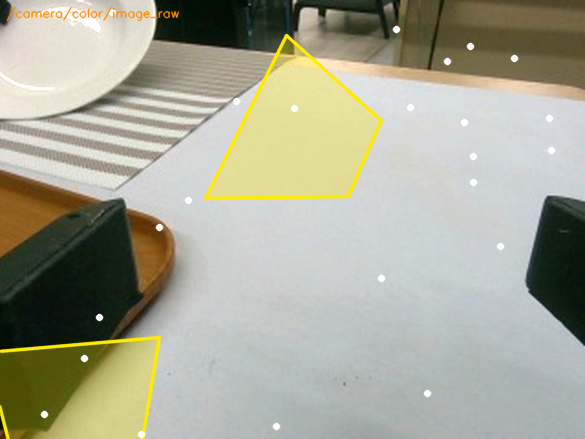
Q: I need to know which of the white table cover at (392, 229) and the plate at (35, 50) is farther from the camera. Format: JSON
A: {"estimate": "plate"}
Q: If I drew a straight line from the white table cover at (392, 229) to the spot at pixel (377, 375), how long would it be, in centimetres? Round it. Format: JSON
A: {"estimate_cm": 9}
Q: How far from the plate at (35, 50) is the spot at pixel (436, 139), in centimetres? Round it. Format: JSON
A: {"estimate_cm": 38}
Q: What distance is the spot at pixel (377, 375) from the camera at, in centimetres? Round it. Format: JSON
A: {"estimate_cm": 15}
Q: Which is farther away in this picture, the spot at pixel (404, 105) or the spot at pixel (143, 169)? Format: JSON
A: {"estimate": "spot at pixel (404, 105)"}
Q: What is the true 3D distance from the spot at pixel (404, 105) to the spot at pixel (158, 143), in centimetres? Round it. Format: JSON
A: {"estimate_cm": 21}
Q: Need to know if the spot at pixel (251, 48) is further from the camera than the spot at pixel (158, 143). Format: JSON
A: {"estimate": true}
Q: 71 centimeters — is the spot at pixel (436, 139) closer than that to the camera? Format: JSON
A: {"estimate": true}
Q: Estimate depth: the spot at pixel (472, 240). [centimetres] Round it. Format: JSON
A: {"estimate_cm": 20}
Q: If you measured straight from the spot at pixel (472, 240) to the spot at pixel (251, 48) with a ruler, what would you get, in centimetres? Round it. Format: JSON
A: {"estimate_cm": 163}
